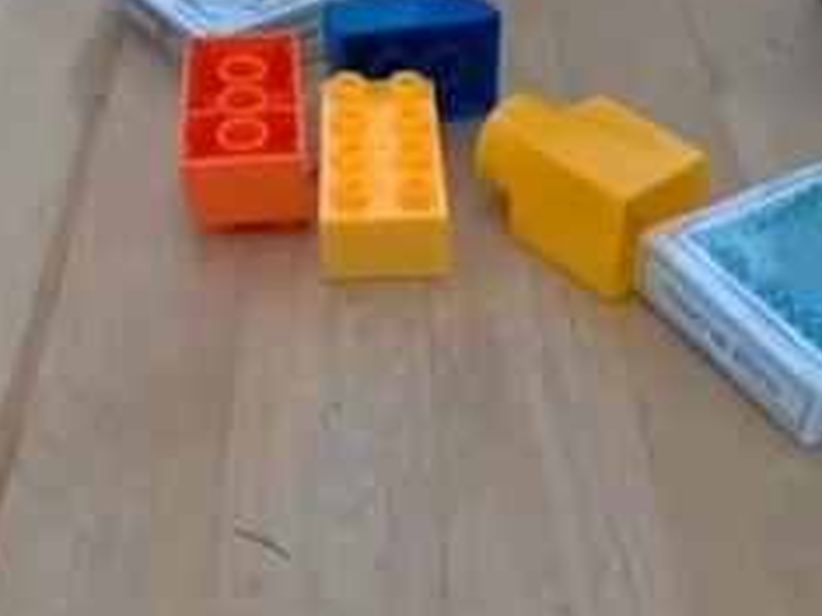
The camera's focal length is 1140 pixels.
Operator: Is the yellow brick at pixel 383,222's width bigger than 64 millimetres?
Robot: no
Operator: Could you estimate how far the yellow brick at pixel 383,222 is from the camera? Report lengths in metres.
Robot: roughly 0.279 metres
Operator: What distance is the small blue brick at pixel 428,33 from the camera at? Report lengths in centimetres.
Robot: roughly 32.1 centimetres
